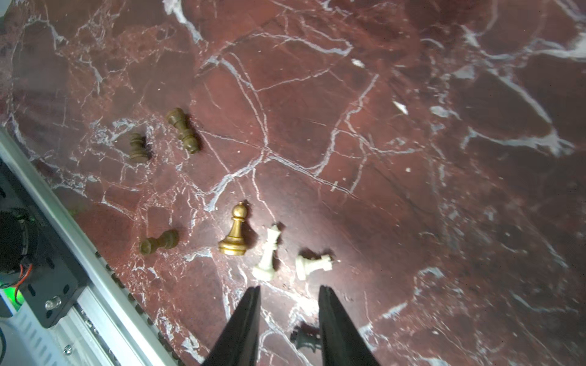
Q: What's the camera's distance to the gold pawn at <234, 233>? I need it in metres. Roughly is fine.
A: about 0.18 metres
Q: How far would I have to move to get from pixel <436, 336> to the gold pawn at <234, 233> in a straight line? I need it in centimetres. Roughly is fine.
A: about 17 centimetres
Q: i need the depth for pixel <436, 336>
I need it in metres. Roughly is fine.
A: about 0.16 metres
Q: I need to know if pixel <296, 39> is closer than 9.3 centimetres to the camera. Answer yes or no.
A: no
